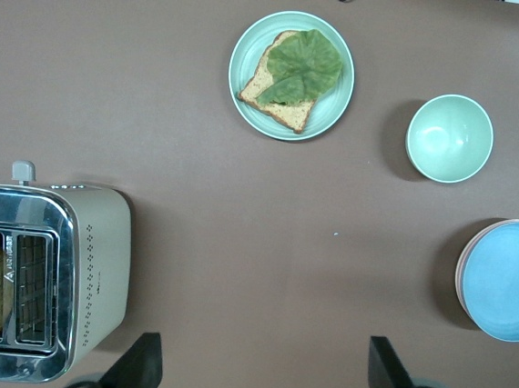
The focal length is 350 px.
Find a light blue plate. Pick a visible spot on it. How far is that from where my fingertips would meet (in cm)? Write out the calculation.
Where the fingertips would meet: pixel (265, 355), depth ≈ 16.4 cm
Light blue plate: pixel (258, 38), depth ≈ 56.4 cm
Forward = object depth − fingertip depth = 56.4 − 16.4 = 40.0 cm
Right of the fingertips ≈ -3.7 cm
Down from the fingertips ≈ -35.7 cm
Straight-line distance = √(forward² + right² + down²) = √(40.0² + (-3.7)² + (-35.7)²) = 53.7 cm
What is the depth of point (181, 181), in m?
0.595
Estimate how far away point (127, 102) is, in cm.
58.0
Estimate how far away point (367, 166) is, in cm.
59.8
